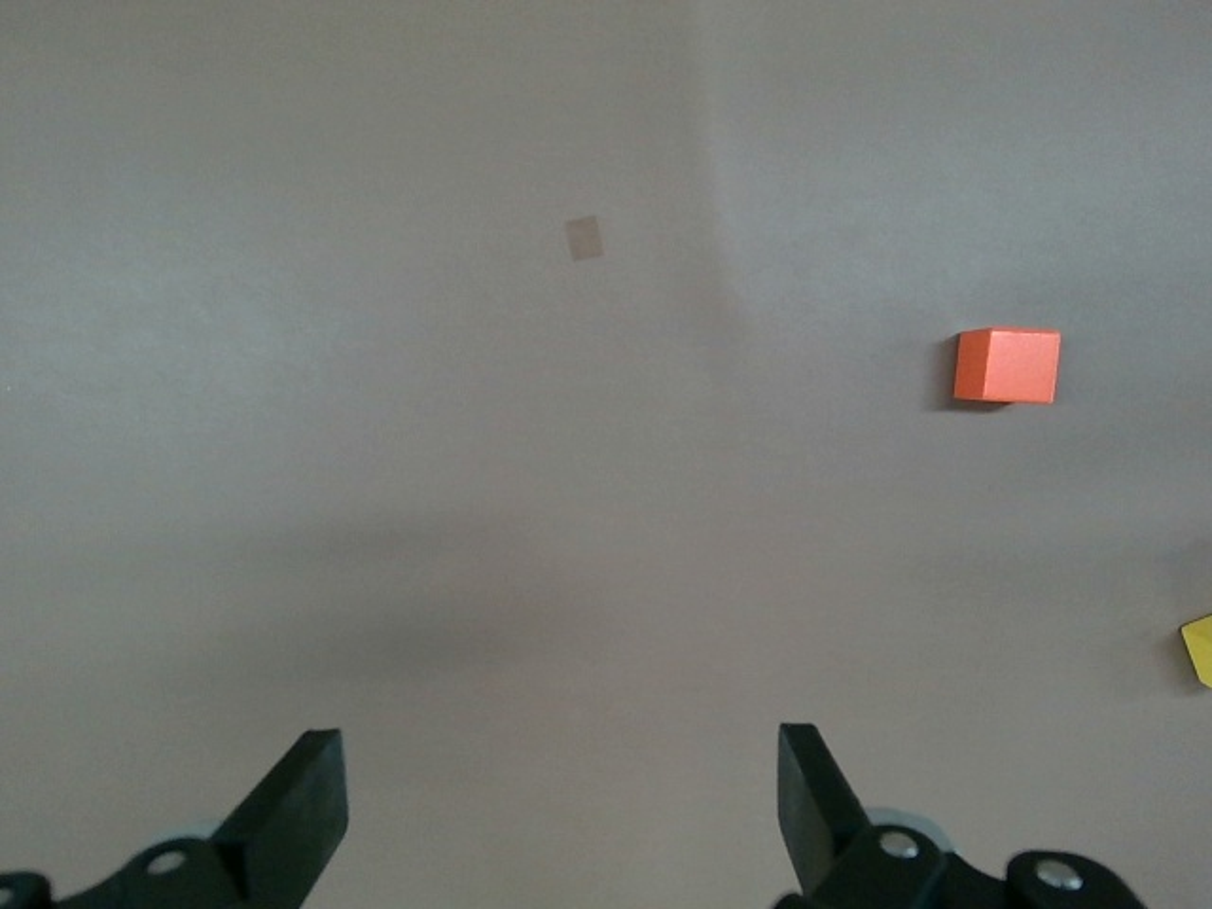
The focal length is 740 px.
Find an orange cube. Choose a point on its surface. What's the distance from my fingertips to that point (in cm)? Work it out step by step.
Where the fingertips would meet: pixel (565, 740), depth ≈ 16.4 cm
Orange cube: pixel (1008, 364), depth ≈ 49.4 cm
Forward = object depth - fingertip depth = 49.4 - 16.4 = 33.0 cm
Right of the fingertips ≈ 27.9 cm
Down from the fingertips ≈ -12.9 cm
Total distance = sqrt(forward^2 + right^2 + down^2) = sqrt(33.0^2 + 27.9^2 + (-12.9)^2) = 45.1 cm
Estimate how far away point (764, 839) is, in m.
0.594
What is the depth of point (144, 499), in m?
0.572
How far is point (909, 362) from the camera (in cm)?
54.4
